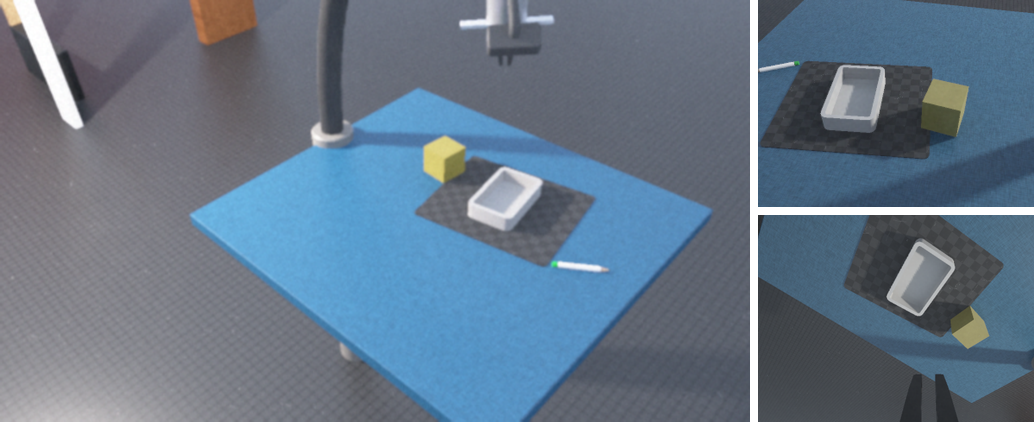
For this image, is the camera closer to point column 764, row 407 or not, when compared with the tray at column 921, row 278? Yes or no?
no
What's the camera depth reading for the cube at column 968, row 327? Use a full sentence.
From where the picture was taken, the cube at column 968, row 327 is about 0.379 meters away.
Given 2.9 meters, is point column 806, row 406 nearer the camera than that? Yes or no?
yes
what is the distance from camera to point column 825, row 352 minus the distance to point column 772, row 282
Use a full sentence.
Compared with point column 772, row 282, point column 825, row 352 is farther from the lens by 1.202 meters.
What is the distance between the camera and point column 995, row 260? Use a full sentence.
The camera sees point column 995, row 260 at a depth of 0.352 meters.
